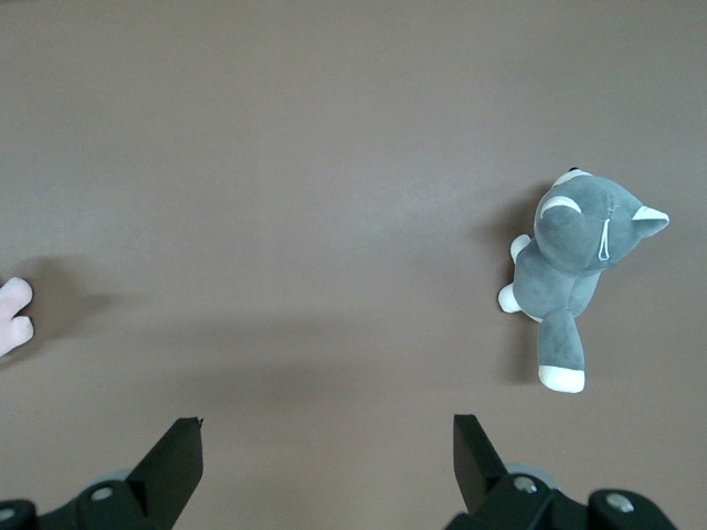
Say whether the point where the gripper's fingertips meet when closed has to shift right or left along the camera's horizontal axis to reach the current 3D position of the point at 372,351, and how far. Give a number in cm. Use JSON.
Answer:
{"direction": "right", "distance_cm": 3.5}

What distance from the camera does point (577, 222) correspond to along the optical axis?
18.28 inches

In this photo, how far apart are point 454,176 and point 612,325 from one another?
12.55 inches

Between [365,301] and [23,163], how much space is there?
0.525m

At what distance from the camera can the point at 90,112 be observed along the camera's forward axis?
0.602 meters

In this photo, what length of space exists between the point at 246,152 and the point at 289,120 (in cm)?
7.6

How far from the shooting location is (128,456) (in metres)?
0.621

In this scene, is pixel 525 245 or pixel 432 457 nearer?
pixel 525 245

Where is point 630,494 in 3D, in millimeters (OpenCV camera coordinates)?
(63, 52, 97)

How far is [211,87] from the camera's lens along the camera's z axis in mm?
602

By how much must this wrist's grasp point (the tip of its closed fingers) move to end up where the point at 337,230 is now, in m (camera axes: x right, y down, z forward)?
(-0.016, -0.112, 0.448)

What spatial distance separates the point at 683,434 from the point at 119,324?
33.21 inches

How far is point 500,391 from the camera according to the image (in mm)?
624

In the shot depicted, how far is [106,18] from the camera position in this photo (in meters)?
0.598

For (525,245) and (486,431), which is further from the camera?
(486,431)

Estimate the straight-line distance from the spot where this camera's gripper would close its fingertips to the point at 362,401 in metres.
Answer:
0.479

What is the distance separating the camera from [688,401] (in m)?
0.627

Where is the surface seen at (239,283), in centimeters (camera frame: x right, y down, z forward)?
(-16.8, 2.4, 61.3)

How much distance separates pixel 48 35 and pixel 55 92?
3.08 inches

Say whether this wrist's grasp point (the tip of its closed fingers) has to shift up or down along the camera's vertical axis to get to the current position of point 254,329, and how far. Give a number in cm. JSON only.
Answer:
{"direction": "down", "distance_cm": 3.1}

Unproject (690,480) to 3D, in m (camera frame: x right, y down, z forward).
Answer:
(0.498, 0.319, 0.632)

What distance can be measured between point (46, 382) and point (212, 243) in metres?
0.317

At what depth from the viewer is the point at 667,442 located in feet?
2.065

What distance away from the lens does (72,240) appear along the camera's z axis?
60.8cm
